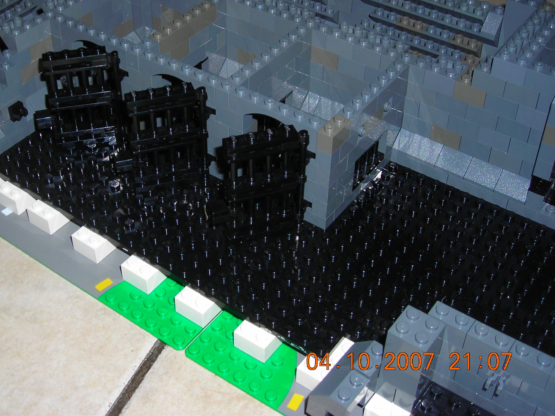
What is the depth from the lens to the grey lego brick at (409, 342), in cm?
30.7
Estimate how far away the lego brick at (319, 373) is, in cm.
33.9
